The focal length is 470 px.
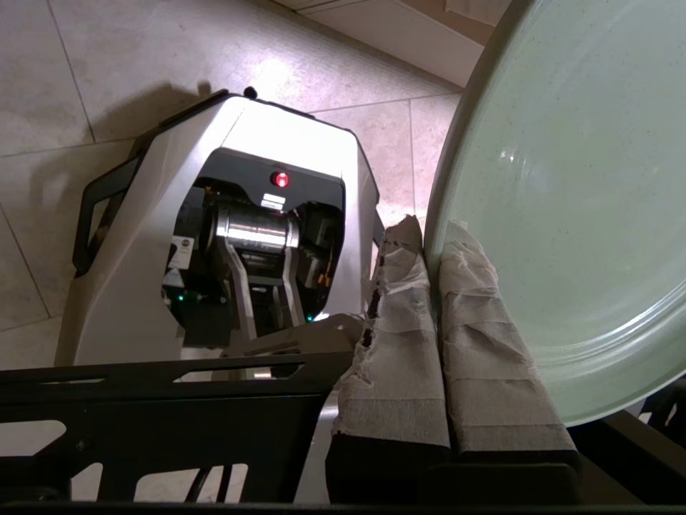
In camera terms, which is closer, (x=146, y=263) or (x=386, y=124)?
(x=146, y=263)

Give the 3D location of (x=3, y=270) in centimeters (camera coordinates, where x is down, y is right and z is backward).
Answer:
(2.3, -61.3, -90.8)

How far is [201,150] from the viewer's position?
0.756 metres

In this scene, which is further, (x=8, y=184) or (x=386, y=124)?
(x=386, y=124)

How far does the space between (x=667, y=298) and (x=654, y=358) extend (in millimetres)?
27

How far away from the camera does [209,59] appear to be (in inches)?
37.10

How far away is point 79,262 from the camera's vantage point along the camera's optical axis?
80.1 centimetres

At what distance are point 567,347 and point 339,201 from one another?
0.717 m

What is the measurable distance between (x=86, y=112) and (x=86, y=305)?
1.171ft

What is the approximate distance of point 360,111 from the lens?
109.2cm

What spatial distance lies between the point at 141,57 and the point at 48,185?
0.288 meters

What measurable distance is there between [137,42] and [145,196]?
331mm

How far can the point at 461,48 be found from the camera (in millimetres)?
776

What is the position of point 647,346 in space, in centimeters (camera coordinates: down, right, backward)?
(3.9, 13.3, -18.9)

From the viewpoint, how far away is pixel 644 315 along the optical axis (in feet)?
0.621

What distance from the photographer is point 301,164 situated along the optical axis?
0.828m

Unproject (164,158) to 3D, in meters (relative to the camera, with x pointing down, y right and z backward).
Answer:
(-0.153, -0.272, -0.751)

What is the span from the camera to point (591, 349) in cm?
18.8

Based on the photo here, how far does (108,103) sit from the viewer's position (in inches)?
35.44

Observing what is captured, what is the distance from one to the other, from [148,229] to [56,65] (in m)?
0.354

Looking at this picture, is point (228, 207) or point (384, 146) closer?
point (228, 207)
